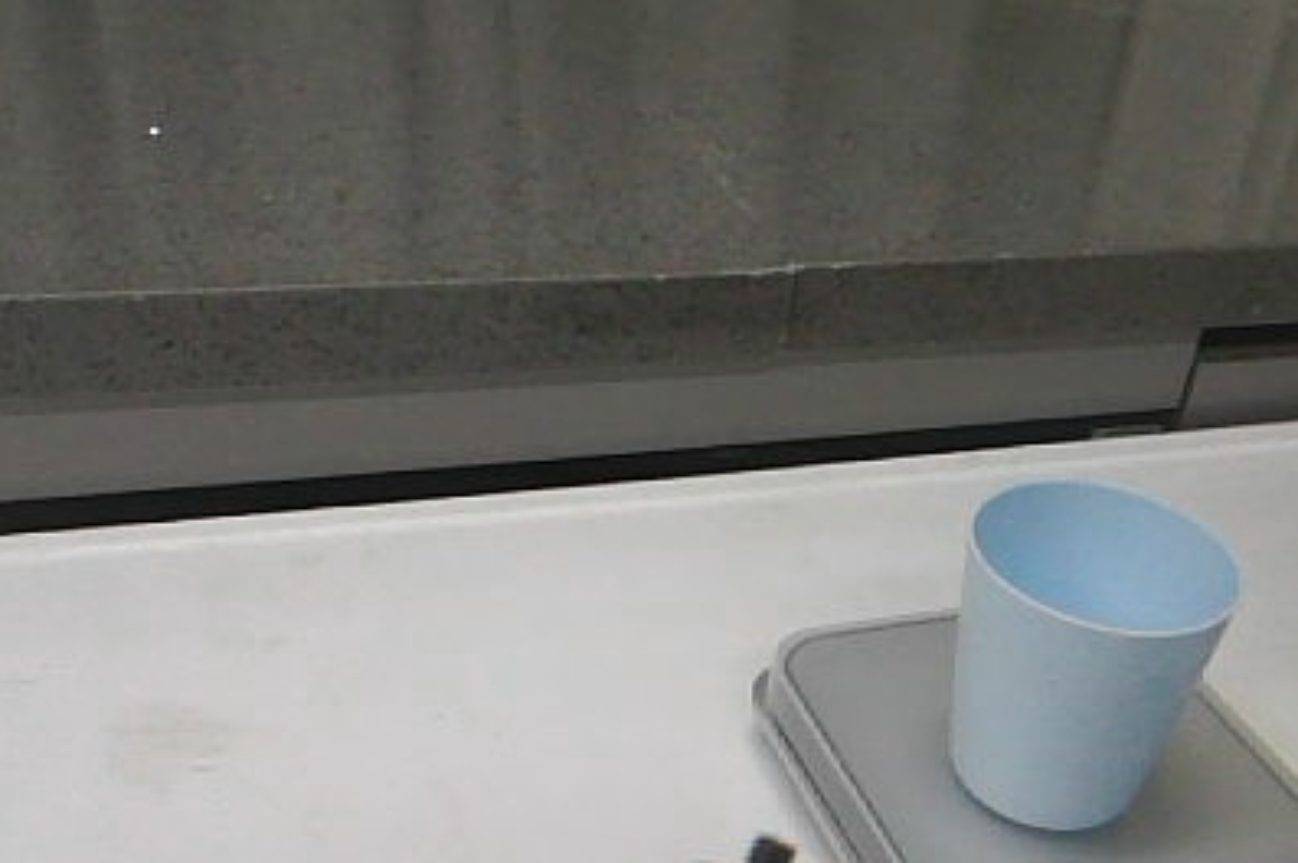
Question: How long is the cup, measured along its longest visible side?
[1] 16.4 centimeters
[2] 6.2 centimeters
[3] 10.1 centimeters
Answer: [3] 10.1 centimeters

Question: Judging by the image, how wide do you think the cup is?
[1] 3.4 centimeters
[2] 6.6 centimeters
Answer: [2] 6.6 centimeters

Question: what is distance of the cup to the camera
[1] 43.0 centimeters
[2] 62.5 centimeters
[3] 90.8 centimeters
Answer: [1] 43.0 centimeters

